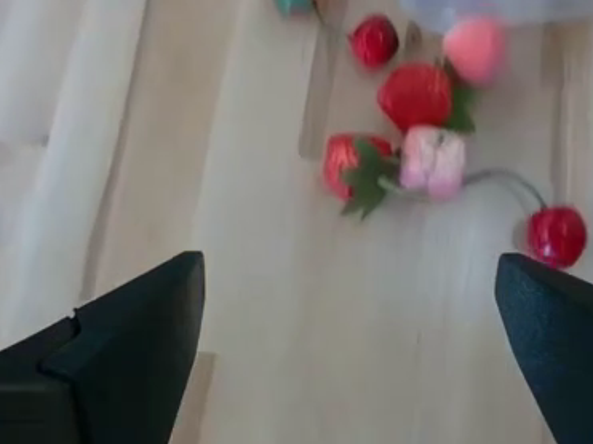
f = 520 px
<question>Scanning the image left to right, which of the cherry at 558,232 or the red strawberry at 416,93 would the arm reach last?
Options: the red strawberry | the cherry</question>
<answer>the cherry</answer>
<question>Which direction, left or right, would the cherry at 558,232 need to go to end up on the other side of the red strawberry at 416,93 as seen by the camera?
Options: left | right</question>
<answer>left</answer>
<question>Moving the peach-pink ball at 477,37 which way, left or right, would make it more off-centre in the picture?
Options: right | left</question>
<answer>right</answer>
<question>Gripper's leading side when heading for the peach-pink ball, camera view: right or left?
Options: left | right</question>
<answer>right</answer>
